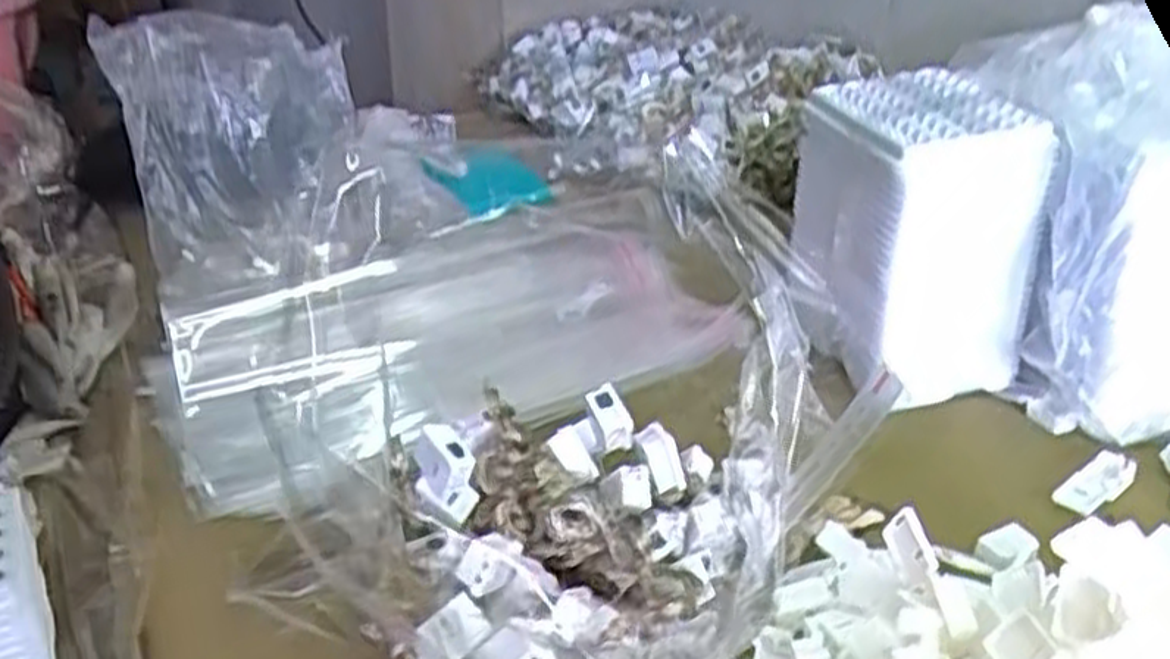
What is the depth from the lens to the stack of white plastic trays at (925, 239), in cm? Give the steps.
Edge pixels: (925, 68), (925, 405)
Real span across the view ≈ 20.1 cm
Span in pixels = 405 - 68 = 337 px
Focal length ≈ 1110 px
Depth = focal length · real span / span in pixels = 1110 · 20.1 / 337 = 66.2 cm
